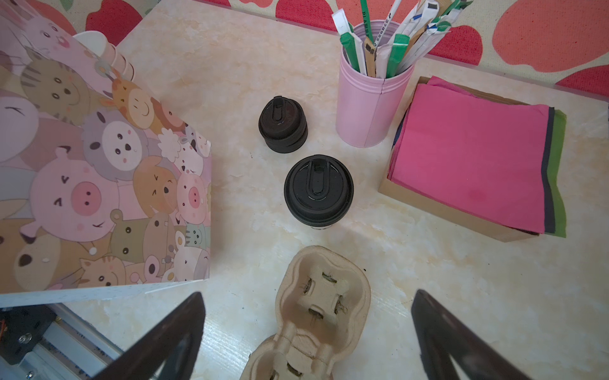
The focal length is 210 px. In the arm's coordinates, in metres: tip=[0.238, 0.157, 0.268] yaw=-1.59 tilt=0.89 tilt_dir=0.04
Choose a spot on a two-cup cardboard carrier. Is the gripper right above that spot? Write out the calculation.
Two-cup cardboard carrier: pixel (325, 293)
Where the gripper would land: (318, 292)
Error right in the image ≈ 0.010 m
Error up in the image ≈ -0.001 m
Image right, in the arm's axes = (cos(yaw), sin(yaw)) = (cos(-1.59), sin(-1.59)) = (-0.019, -1.000)
Image up, in the arm's axes = (-sin(yaw), cos(yaw)) = (1.000, -0.019)
Move = error right · image right + error up · image up = 0.010 · (-0.019, -1.000) + (-0.001) · (1.000, -0.019) = (-0.001, -0.010) m
New position = tip + move = (0.238, 0.157) + (-0.001, -0.010) = (0.237, 0.147) m
Distance to move = √((-0.001)² + (-0.010)²) = 0.010 m
Lined up (within 0.02 m)? 0.010 < 0.02, so yes
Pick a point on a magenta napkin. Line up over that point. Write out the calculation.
Magenta napkin: pixel (471, 157)
Where the gripper would land: (318, 292)
Error right in the image ≈ 0.248 m
Error up in the image ≈ 0.183 m
Image right, in the arm's axes = (cos(yaw), sin(yaw)) = (cos(-1.59), sin(-1.59)) = (-0.019, -1.000)
Image up, in the arm's axes = (-sin(yaw), cos(yaw)) = (1.000, -0.019)
Move = error right · image right + error up · image up = 0.248 · (-0.019, -1.000) + 0.183 · (1.000, -0.019) = (0.178, -0.251) m
New position = tip + move = (0.238, 0.157) + (0.178, -0.251) = (0.416, -0.094) m
Distance to move = √(0.178² + (-0.251)²) = 0.308 m
Lined up before the move (within 0.02 m)? 0.308 ≥ 0.02, so no
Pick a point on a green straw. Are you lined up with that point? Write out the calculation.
Green straw: pixel (365, 19)
Where the gripper would land: (318, 292)
Error right in the image ≈ 0.076 m
Error up in the image ≈ 0.326 m
Image right, in the arm's axes = (cos(yaw), sin(yaw)) = (cos(-1.59), sin(-1.59)) = (-0.019, -1.000)
Image up, in the arm's axes = (-sin(yaw), cos(yaw)) = (1.000, -0.019)
Move = error right · image right + error up · image up = 0.076 · (-0.019, -1.000) + 0.326 · (1.000, -0.019) = (0.325, -0.082) m
New position = tip + move = (0.238, 0.157) + (0.325, -0.082) = (0.563, 0.075) m
Distance to move = √(0.325² + (-0.082)²) = 0.335 m
Lined up (within 0.02 m)? 0.335 ≥ 0.02, so no
